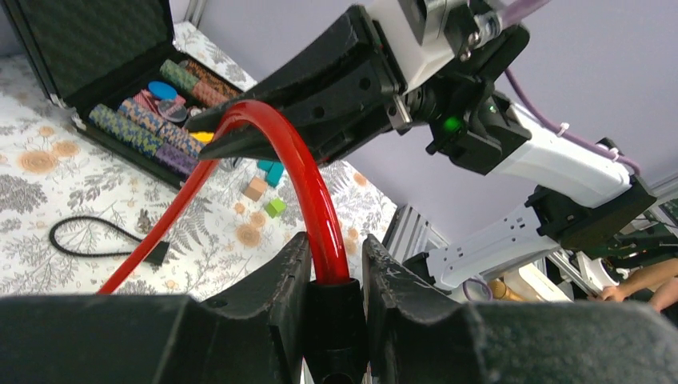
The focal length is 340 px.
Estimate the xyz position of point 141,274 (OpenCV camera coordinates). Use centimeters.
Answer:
(-27.7, 11.0, 47.5)

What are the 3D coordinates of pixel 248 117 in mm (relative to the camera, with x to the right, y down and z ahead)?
(-46, -39, 172)

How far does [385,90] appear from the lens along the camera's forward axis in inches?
7.59

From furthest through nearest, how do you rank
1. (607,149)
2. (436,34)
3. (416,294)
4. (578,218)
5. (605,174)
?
1. (578,218)
2. (607,149)
3. (605,174)
4. (436,34)
5. (416,294)

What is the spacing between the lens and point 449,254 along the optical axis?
57.4cm

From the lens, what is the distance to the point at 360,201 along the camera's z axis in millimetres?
840

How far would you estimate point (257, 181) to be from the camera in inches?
25.52

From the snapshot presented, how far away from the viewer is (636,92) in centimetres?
61.6

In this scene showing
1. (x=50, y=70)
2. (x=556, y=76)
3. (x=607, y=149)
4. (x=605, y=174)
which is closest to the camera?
(x=605, y=174)

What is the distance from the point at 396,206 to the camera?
2.986 feet

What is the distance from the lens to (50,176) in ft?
1.567

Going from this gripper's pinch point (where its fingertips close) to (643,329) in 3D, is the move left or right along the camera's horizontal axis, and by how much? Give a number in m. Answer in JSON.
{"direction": "right", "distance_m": 0.031}

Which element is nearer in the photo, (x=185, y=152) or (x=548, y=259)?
(x=185, y=152)

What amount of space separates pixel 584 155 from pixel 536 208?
13.4cm

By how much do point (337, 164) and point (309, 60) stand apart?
0.662m

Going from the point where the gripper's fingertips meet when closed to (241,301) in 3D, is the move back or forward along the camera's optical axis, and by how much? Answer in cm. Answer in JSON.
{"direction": "back", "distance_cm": 7.6}

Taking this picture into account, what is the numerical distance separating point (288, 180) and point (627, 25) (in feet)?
2.189

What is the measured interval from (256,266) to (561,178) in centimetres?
46.1

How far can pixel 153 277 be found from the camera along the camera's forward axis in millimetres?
482

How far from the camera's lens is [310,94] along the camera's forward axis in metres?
0.213

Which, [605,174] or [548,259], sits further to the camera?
[548,259]

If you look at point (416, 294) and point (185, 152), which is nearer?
point (416, 294)

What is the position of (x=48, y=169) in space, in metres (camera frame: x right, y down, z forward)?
(-0.414, -0.037, 0.481)

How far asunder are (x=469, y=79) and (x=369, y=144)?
62.8 centimetres

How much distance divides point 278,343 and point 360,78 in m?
0.160

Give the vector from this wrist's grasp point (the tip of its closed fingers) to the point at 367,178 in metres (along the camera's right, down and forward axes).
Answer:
(0.075, -0.067, 0.794)

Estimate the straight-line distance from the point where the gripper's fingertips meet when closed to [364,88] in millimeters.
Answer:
95
